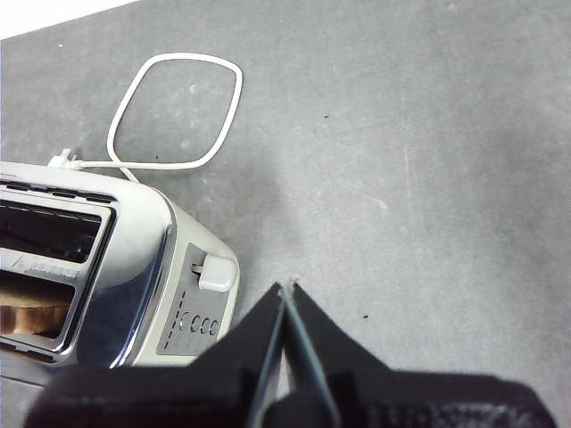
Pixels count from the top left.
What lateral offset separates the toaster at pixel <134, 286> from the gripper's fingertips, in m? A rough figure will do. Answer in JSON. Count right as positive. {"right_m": -0.11}
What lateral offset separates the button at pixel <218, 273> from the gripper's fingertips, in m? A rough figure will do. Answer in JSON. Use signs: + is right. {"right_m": -0.06}
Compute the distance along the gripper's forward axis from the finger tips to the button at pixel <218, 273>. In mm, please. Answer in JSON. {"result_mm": 161}
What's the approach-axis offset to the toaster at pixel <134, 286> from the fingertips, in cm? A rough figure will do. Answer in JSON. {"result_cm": 13}
